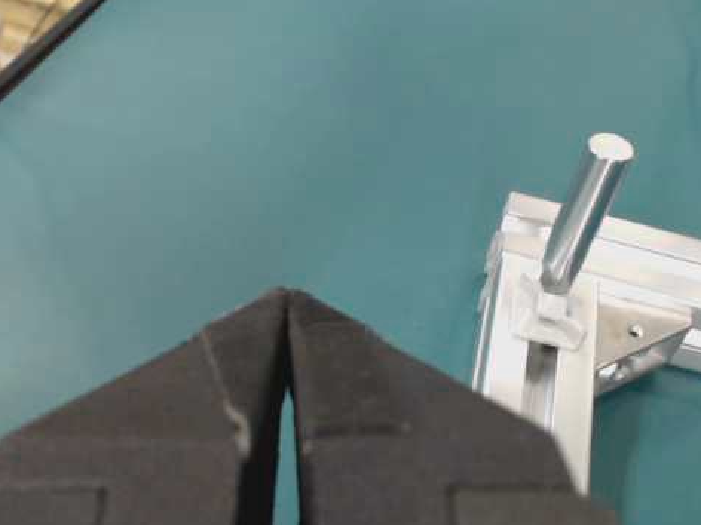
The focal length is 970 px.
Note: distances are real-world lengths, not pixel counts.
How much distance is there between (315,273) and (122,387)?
21.6 cm

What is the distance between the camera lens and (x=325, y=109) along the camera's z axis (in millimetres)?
369

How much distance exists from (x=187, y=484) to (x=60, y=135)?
0.927 ft

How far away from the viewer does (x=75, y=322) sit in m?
0.283

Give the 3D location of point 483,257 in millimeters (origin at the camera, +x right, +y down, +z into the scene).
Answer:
(45, -2, 328)

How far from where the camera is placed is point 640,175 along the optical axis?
0.371 meters

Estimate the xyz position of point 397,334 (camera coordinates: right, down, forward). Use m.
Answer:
(0.014, 0.022, 0.299)

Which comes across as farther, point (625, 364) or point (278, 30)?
point (278, 30)

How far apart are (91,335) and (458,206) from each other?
13.6 centimetres

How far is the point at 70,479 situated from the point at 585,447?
0.197 m

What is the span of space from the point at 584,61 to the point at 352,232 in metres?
0.153

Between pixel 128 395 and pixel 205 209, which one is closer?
pixel 128 395

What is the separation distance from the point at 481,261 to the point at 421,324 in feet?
0.122

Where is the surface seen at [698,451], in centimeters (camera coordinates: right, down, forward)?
(10.2, 5.5, 28.6)

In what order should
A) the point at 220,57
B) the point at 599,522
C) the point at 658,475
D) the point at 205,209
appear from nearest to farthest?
1. the point at 599,522
2. the point at 658,475
3. the point at 205,209
4. the point at 220,57

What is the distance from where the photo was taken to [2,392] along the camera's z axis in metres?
0.262

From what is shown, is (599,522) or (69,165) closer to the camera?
(599,522)

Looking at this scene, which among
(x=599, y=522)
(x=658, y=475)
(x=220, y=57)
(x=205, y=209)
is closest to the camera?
(x=599, y=522)

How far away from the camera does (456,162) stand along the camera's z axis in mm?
359

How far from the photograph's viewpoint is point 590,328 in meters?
0.278

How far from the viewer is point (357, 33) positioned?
406 millimetres

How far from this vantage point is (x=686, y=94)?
41.2 centimetres

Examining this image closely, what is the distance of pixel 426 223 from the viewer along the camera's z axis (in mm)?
335
